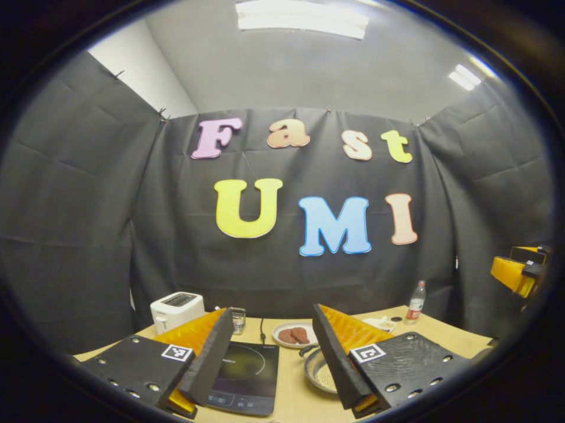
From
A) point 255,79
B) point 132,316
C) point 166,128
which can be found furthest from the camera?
point 255,79

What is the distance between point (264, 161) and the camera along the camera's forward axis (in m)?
1.009

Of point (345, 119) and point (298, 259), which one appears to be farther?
point (345, 119)

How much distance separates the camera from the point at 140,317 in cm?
69.8

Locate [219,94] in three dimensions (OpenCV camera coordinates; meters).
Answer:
(-0.859, -1.866, 2.047)

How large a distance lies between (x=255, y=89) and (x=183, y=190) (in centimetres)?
203.3

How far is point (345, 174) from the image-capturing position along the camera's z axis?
3.297 ft

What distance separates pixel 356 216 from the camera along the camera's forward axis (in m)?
0.940

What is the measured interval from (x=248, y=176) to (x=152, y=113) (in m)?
1.037

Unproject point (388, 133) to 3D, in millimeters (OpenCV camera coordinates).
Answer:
(778, -649, 1102)

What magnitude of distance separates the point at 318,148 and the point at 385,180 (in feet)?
1.512

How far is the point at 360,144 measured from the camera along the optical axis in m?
1.064

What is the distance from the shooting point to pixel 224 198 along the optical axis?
0.935 metres

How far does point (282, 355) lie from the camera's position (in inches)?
18.07

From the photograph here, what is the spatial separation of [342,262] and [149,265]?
1021 millimetres

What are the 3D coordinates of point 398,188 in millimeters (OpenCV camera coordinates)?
(713, -165, 996)

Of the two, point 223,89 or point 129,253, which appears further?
point 223,89

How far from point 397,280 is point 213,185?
3.886 feet

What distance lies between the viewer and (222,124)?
1074 mm

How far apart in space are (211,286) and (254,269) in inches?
9.77

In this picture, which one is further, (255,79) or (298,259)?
(255,79)

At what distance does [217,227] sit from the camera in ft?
2.968

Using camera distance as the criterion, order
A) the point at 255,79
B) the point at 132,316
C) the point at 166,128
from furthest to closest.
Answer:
the point at 255,79 → the point at 166,128 → the point at 132,316
